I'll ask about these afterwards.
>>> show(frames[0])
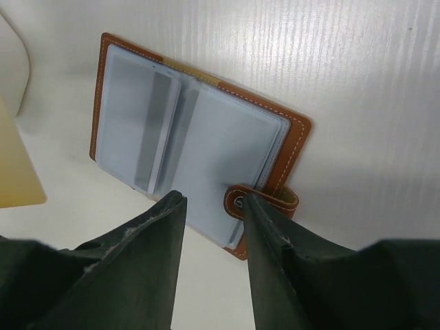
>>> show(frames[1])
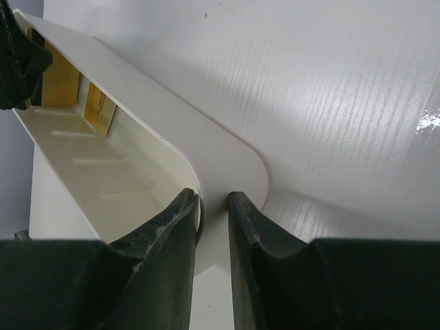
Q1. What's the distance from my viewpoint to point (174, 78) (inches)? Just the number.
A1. 9.2

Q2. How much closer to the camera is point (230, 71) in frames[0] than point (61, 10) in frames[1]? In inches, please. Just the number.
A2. 7.5

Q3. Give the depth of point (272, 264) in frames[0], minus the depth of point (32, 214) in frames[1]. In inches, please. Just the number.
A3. -17.3

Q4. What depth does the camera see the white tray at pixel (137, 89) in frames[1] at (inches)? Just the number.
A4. 7.6

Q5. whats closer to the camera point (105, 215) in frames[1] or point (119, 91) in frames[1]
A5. point (119, 91) in frames[1]

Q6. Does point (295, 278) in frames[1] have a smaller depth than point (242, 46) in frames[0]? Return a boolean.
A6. true

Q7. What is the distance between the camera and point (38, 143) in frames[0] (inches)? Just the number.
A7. 10.6

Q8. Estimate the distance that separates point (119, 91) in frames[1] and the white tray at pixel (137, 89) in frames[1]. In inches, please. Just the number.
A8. 0.8

